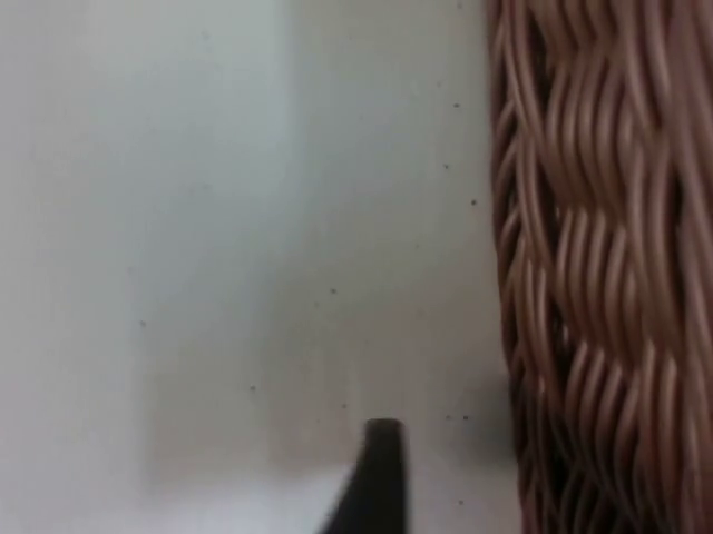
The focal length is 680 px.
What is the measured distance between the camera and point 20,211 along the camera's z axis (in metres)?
0.102

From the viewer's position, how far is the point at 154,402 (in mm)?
114

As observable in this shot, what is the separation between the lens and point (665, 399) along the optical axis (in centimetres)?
7.6

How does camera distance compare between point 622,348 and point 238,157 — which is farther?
point 238,157

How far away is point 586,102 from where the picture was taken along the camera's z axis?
0.086 m

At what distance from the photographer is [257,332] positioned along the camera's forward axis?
0.395 feet

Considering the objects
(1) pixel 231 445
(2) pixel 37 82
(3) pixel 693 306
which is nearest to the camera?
(3) pixel 693 306

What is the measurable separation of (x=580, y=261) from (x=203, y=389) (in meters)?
0.065

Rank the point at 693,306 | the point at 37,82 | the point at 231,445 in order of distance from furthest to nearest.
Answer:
the point at 231,445 → the point at 37,82 → the point at 693,306

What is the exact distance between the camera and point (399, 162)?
12.9 centimetres

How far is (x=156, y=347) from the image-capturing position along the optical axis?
113 mm

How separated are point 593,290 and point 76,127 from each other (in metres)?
0.079

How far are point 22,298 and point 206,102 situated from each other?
42 mm

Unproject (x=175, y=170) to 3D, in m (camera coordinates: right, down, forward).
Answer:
(-0.030, -0.018, 0.111)

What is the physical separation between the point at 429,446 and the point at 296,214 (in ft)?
0.183

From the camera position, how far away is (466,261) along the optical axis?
0.138 metres

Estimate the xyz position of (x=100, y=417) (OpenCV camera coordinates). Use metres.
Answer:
(-0.042, 0.022, 0.110)

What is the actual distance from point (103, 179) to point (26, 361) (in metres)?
0.030

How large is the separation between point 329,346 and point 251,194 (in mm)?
32

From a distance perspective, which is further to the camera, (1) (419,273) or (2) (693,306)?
(1) (419,273)

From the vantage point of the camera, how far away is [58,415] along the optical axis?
0.107 meters

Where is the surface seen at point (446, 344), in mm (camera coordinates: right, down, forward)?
(17, 13, 139)

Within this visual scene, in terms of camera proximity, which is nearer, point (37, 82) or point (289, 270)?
point (37, 82)
